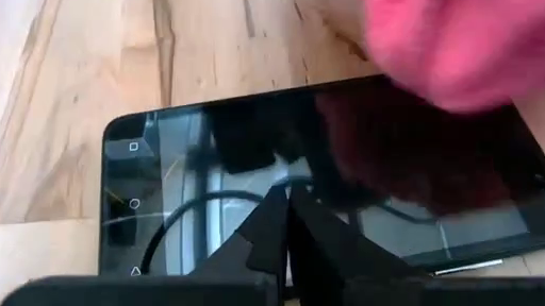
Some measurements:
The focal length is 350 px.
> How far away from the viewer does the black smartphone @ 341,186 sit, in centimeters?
10.2 centimeters.
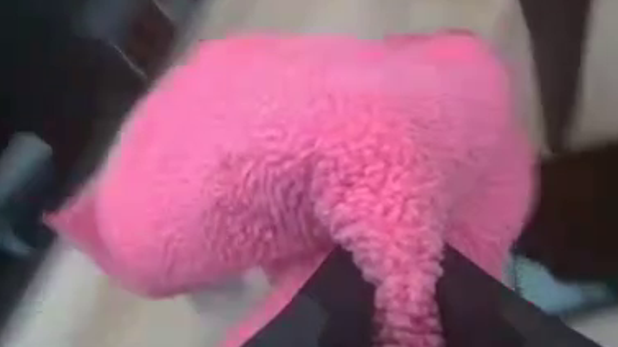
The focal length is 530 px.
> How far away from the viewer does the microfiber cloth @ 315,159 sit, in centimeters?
9.4 centimeters.
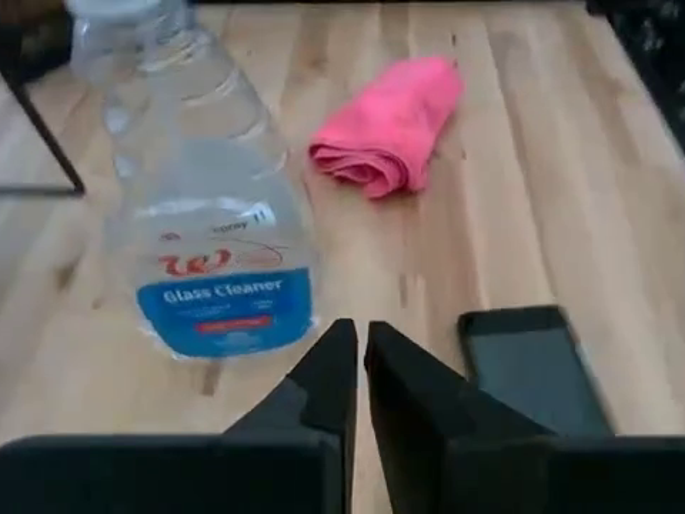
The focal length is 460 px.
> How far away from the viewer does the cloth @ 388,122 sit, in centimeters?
39.9 centimeters.
